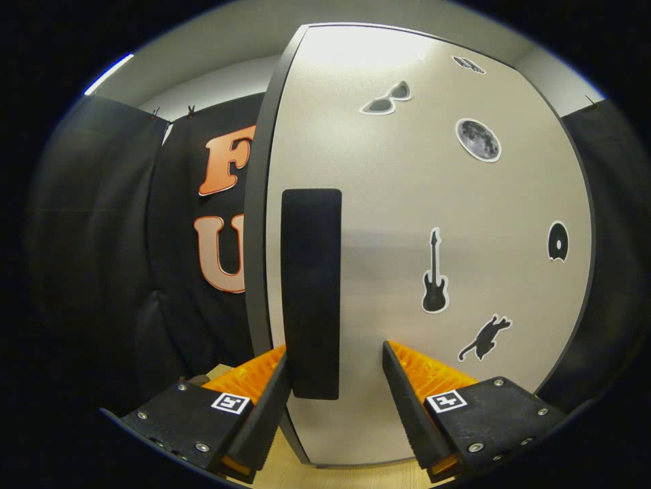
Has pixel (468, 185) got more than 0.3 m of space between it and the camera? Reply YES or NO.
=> NO
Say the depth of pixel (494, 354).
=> about 0.133 m
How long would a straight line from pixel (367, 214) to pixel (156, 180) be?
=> about 1.010 m
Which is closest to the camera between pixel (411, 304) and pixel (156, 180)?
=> pixel (411, 304)
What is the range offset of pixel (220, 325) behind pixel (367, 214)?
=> about 0.526 m
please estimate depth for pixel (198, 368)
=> about 0.659 m
